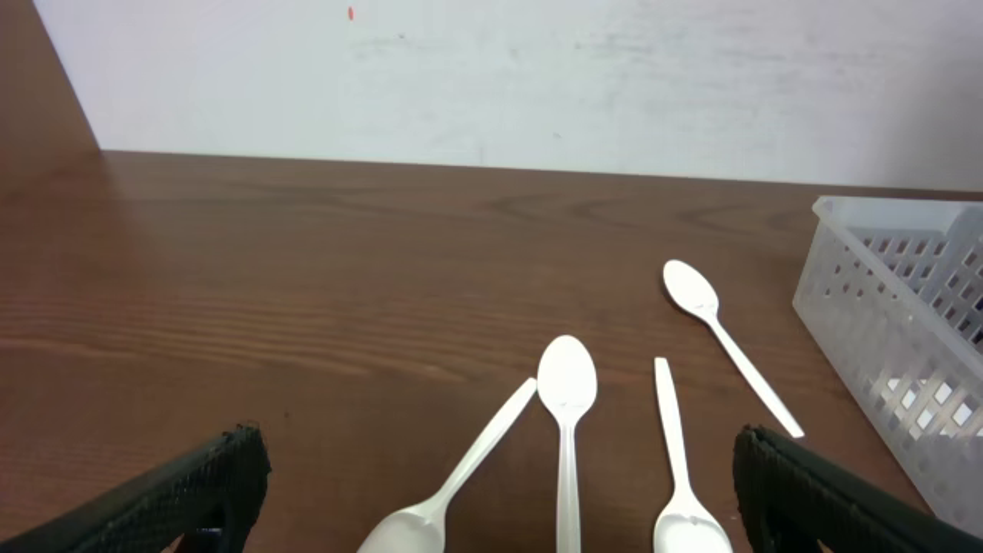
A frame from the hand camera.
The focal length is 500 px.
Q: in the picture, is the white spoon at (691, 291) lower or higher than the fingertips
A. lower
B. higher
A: B. higher
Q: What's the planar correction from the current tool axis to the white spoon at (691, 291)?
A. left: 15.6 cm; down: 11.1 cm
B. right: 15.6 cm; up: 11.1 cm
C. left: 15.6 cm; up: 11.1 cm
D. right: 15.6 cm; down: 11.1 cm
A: D. right: 15.6 cm; down: 11.1 cm
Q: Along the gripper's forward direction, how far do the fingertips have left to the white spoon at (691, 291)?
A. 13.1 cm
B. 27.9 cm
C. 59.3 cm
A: B. 27.9 cm
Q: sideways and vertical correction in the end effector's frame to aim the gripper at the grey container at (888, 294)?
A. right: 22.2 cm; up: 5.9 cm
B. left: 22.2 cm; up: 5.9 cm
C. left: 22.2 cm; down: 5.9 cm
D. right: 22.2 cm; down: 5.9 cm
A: D. right: 22.2 cm; down: 5.9 cm
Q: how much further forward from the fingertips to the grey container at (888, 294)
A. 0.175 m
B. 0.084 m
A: A. 0.175 m
